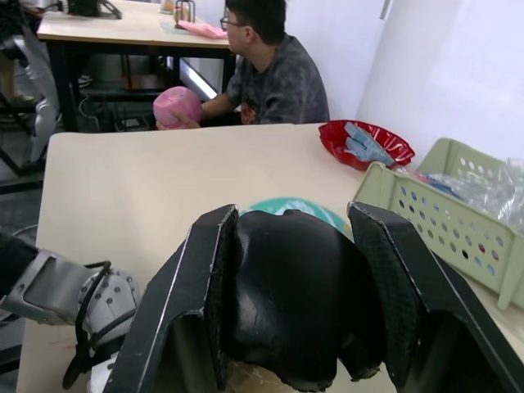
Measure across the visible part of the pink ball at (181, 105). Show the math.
Real size ~ 17.4 cm
Edge pixels: (154, 113), (200, 101)
Apparent size = sqrt((200 - 154)**2 + (113 - 101)**2) = 48 px
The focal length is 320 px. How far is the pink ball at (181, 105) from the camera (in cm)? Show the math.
Depth = focal length * real size / apparent size = 320 * 17.4 / 48 = 116.0 cm
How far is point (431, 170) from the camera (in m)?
0.684
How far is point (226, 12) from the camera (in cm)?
105.0
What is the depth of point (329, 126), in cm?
82.7
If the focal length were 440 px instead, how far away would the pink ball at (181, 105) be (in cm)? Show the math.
Depth = focal length * real size / apparent size = 440 * 17.4 / 48 = 159.5 cm
